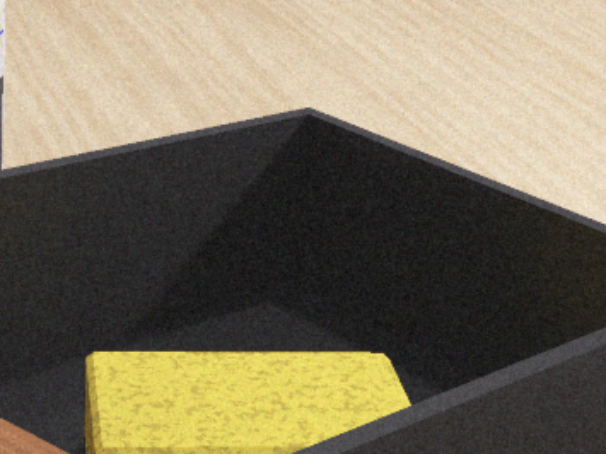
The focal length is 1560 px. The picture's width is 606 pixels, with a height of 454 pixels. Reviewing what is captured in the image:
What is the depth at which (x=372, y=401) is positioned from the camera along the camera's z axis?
1.559ft

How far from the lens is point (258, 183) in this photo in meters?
0.60

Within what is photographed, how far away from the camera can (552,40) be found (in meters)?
1.06

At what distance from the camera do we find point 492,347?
56.3cm

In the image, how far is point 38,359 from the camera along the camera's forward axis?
552 millimetres

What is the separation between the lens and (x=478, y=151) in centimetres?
82.5

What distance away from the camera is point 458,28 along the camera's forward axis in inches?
42.00
